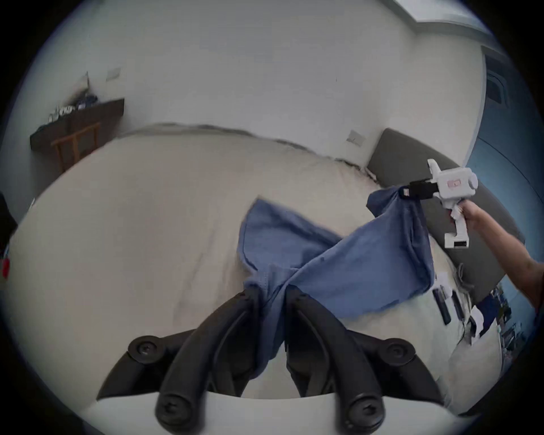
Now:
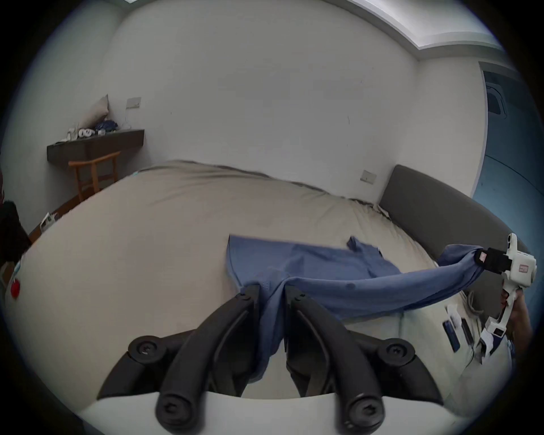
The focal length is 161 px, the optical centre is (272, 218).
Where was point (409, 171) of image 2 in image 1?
[400, 136]
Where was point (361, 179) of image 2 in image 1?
[348, 139]
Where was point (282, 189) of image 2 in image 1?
[263, 145]
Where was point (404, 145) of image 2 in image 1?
[395, 110]
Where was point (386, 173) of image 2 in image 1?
[375, 135]
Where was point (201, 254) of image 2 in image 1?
[167, 197]
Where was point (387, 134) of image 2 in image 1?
[377, 97]
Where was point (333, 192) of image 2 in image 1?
[318, 151]
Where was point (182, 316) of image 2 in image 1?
[138, 254]
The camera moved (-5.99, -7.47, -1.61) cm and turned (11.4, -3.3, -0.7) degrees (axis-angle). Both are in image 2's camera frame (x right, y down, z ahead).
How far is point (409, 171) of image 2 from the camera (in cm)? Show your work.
In image 1: (400, 136)
Lens distortion: too large to triangulate
Depth ≈ 103.0 cm
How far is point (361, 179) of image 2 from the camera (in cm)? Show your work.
In image 1: (348, 139)
Lens distortion: too large to triangulate
Depth ≈ 129.6 cm
